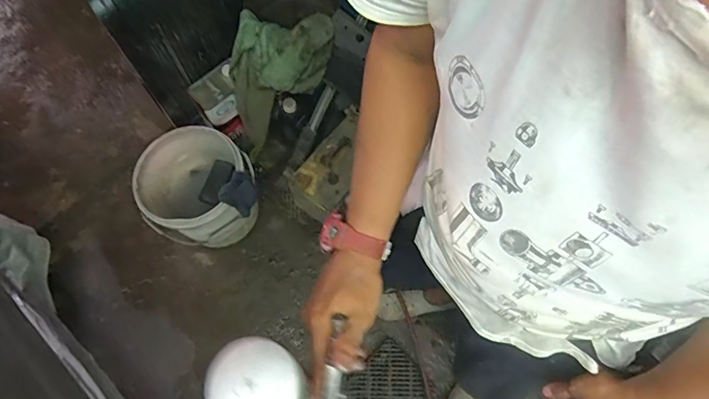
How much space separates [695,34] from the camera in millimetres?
189

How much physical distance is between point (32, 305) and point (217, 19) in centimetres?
87.1

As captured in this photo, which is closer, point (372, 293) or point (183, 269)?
point (372, 293)

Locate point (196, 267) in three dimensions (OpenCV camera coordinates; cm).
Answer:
(-48.5, 21.0, 141.4)

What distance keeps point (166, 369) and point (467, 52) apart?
1.299 m

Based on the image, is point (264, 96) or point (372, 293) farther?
point (264, 96)

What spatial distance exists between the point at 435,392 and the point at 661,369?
3.010ft

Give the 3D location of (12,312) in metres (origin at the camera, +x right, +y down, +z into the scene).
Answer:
(-0.800, 0.265, 1.075)

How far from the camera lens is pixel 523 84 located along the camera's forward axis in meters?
0.276

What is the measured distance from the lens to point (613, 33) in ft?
0.731

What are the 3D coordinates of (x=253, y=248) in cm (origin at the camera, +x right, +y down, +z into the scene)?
(-31.4, 15.2, 142.9)

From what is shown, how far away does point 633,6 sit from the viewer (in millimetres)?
203

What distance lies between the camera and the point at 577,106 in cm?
25.9

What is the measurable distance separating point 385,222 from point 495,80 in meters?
0.240

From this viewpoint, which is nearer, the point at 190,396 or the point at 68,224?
the point at 190,396

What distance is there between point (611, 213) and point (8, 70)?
1822 mm

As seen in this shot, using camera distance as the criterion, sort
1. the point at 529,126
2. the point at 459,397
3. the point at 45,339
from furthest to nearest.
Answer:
the point at 459,397 > the point at 45,339 > the point at 529,126

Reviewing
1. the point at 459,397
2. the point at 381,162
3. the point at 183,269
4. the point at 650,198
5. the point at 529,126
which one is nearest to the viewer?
the point at 650,198

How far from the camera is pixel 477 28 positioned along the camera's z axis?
28.6cm

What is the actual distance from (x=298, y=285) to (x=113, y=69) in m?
0.993

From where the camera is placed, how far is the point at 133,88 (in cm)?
155.5

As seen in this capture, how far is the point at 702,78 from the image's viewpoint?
0.200 meters

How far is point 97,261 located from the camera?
1.422 meters
